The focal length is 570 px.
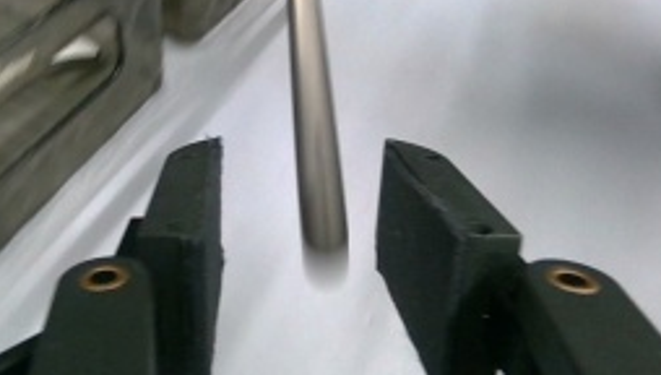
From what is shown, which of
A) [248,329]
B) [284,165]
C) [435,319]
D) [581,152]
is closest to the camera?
[435,319]

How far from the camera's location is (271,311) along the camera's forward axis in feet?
0.67

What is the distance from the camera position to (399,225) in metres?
0.10

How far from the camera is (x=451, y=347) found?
81mm

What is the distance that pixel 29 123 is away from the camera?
0.23 metres

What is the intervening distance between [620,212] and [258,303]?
0.17 m

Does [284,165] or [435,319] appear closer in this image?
[435,319]

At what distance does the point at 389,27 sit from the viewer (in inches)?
12.72

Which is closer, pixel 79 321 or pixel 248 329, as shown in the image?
pixel 79 321

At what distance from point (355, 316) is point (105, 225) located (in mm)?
100

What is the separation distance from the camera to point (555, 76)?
32.3 cm

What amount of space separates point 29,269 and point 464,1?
0.29 m

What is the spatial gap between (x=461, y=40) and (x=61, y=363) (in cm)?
31.0

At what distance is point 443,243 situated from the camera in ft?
0.26

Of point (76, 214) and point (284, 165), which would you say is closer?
point (76, 214)

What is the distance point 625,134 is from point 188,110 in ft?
0.71

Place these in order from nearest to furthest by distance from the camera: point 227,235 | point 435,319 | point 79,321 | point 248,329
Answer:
point 79,321
point 435,319
point 248,329
point 227,235

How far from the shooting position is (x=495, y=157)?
0.27 meters

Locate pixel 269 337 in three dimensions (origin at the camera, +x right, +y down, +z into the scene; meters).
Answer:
(-0.022, 0.051, 0.197)

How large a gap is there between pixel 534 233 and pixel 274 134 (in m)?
0.12

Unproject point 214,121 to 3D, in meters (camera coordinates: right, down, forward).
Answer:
(-0.053, -0.030, 0.254)

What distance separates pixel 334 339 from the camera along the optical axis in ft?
0.66

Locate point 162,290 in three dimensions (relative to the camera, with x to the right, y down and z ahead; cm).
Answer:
(-2.2, 1.3, 7.2)
